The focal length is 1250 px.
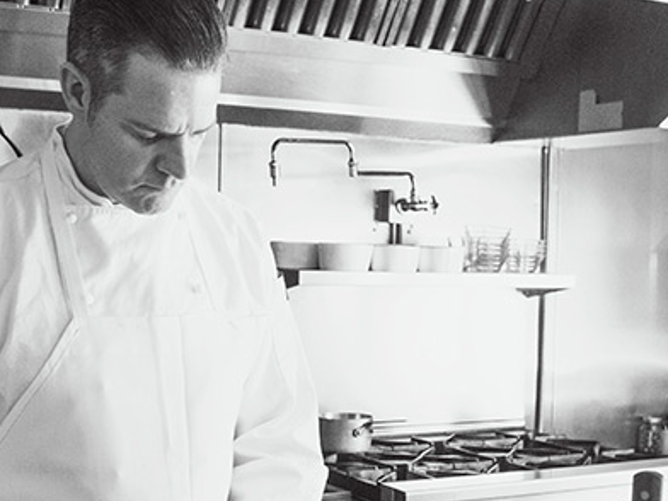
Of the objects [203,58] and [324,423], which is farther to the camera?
[324,423]

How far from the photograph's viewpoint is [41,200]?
2.14 meters

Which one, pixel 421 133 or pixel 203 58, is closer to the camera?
pixel 203 58

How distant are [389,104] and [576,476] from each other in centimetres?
137

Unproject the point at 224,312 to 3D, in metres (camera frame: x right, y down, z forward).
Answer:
(-0.19, 0.11, 2.23)

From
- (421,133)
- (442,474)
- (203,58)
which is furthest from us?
(421,133)

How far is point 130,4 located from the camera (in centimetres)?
196

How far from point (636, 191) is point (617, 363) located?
0.71 meters

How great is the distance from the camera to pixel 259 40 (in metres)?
3.99

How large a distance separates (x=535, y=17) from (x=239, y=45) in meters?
1.08

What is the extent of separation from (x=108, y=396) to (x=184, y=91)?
506 millimetres

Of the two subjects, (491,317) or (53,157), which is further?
(491,317)

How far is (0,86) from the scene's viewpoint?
363cm

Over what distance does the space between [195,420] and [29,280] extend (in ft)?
1.17

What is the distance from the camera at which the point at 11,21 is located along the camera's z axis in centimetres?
364

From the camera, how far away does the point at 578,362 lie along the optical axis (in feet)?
15.8

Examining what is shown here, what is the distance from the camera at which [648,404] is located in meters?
5.00

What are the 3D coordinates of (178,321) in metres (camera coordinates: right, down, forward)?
(-0.26, 0.12, 2.16)

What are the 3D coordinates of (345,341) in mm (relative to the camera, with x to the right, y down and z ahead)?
(41, 316, 4311)

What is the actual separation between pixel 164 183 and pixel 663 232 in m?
3.44

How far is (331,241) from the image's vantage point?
14.0 ft

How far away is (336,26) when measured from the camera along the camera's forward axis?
13.4 feet

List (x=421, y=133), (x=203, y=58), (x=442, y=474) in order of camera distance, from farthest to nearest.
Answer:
(x=421, y=133) > (x=442, y=474) > (x=203, y=58)
